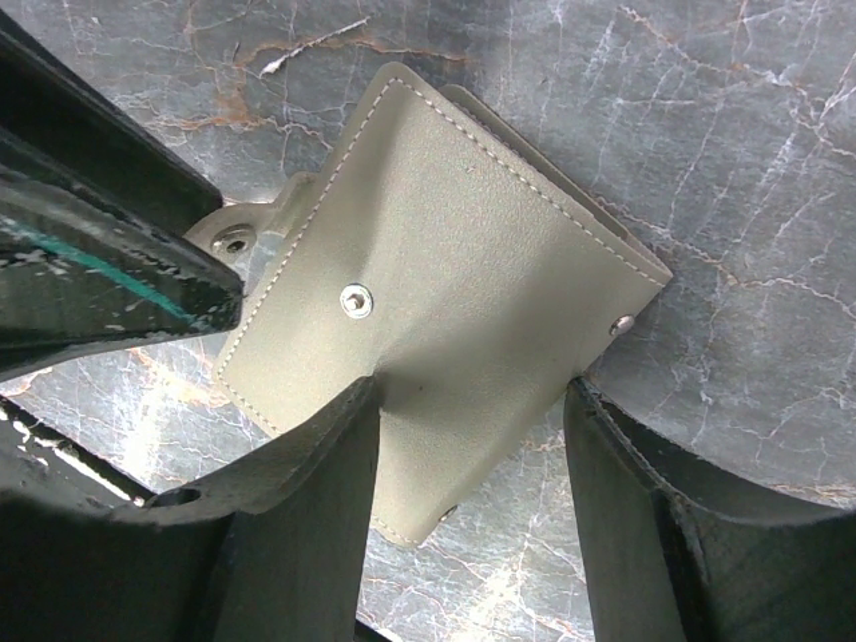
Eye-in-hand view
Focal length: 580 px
How far do the arm's fingertips sit from the card holder located at x=455, y=281 in inches? Number only.
1.2

